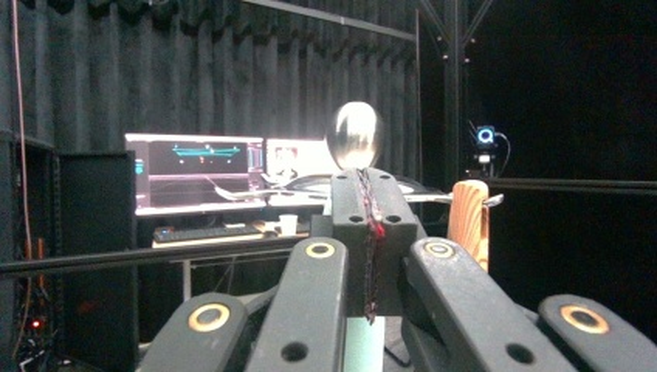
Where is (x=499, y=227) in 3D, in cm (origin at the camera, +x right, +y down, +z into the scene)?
(70.0, 16.6, 137.1)

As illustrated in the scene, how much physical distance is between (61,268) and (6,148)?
0.470 m

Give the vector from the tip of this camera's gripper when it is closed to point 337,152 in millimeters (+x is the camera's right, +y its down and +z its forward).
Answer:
(-6, -19, 55)

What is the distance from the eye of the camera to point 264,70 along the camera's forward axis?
207.0 cm

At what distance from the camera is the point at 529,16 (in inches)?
50.44

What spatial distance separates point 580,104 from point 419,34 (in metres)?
0.689

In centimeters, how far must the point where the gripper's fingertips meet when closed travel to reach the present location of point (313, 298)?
5.7

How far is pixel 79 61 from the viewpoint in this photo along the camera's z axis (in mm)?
1666

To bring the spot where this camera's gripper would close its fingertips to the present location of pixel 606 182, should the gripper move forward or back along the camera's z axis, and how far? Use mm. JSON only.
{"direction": "forward", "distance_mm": 895}

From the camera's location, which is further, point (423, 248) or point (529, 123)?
point (529, 123)

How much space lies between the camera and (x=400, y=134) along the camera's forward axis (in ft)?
8.357

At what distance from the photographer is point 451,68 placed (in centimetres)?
148.5

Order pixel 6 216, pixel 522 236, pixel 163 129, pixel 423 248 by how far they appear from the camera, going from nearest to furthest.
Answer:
1. pixel 423 248
2. pixel 6 216
3. pixel 522 236
4. pixel 163 129

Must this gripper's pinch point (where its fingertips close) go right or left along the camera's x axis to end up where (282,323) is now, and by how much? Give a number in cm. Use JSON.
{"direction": "left", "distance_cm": 1.7}

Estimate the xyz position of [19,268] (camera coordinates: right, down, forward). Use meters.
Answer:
(-0.781, 0.208, 0.843)

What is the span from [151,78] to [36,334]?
132.7 centimetres

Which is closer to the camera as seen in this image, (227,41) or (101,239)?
(101,239)

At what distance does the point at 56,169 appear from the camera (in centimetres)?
160.8

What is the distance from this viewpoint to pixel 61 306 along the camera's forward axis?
163.9 centimetres

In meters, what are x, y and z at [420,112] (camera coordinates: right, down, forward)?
(0.409, -0.329, 1.494)

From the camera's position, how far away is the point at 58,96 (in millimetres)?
1660

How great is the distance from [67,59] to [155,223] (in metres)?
0.952

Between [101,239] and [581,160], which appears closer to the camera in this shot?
[581,160]

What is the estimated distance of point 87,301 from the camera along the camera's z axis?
156.4 cm

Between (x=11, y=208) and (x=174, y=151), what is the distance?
57.6 cm

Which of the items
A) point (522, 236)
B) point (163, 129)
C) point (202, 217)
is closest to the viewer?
point (522, 236)

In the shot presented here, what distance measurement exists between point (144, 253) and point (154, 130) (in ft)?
3.518
